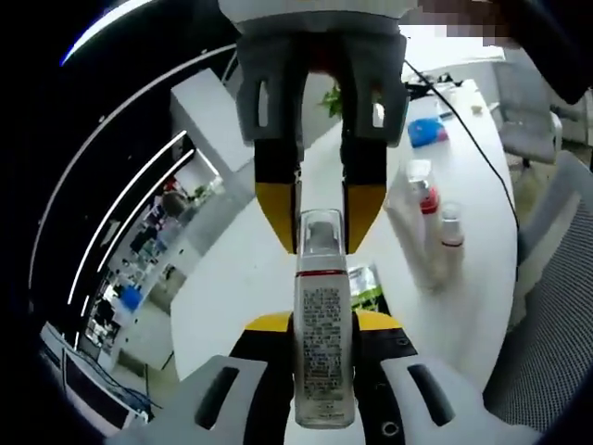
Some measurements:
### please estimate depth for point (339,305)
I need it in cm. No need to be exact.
8 cm

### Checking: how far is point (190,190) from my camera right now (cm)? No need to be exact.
438 cm

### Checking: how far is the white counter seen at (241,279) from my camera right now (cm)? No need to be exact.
56 cm

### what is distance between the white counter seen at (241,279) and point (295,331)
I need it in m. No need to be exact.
0.53 m

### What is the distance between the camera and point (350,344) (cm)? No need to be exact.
7 cm

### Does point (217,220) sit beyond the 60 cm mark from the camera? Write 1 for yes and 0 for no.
1

